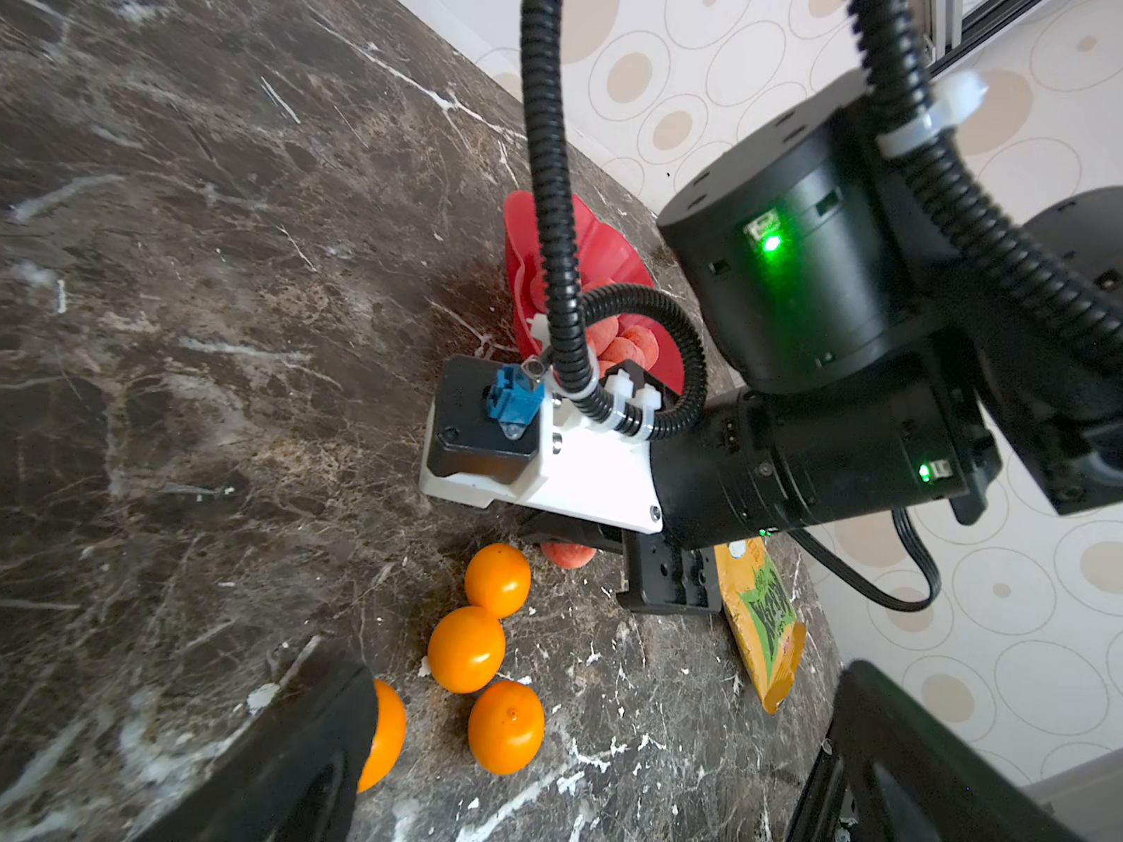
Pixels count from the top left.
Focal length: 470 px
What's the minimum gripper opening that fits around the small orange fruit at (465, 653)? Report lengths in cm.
3.2 cm
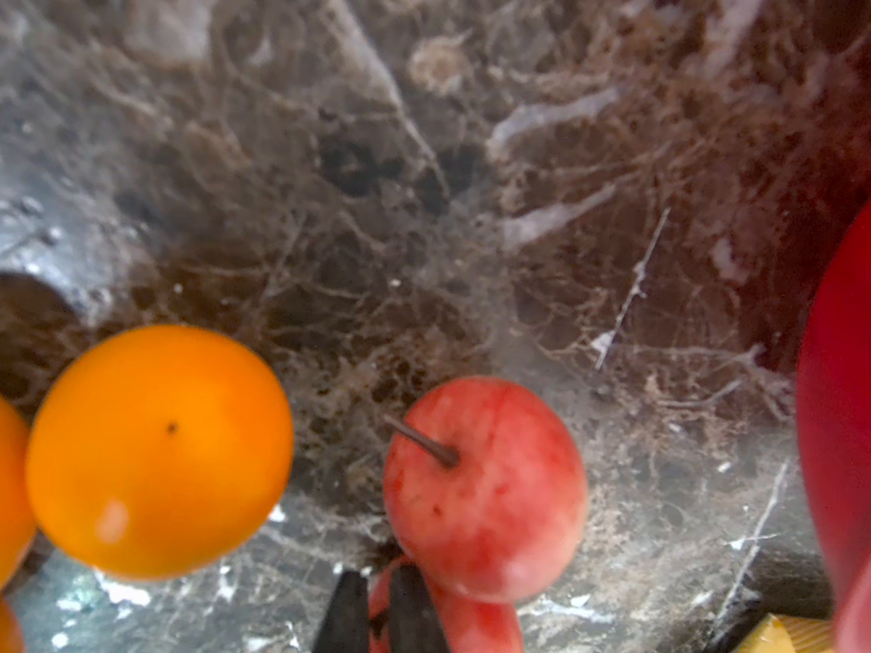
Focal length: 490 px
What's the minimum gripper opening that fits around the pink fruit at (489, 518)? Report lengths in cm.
3.3 cm
